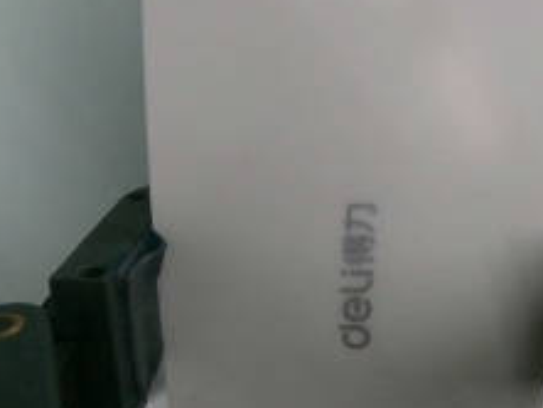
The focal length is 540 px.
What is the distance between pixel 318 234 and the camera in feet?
0.27

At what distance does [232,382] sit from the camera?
0.09m

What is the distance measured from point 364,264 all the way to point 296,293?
0.01 meters

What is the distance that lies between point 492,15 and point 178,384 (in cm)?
7.6

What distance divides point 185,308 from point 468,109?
54mm

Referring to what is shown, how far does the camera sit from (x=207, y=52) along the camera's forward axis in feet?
0.26

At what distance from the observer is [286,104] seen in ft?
0.26

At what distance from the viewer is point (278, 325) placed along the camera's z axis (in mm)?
87

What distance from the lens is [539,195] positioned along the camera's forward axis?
0.261 ft

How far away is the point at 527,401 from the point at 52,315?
75 mm

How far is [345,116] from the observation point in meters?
0.08

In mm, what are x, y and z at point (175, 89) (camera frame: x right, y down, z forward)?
(-14, -17, 81)

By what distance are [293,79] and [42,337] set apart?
48 mm

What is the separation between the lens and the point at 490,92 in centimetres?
7.7

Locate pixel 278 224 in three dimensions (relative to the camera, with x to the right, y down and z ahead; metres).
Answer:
(0.001, 0.003, 0.084)

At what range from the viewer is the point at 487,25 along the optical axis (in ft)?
0.25

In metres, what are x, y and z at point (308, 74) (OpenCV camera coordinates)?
(0.006, -0.019, 0.079)
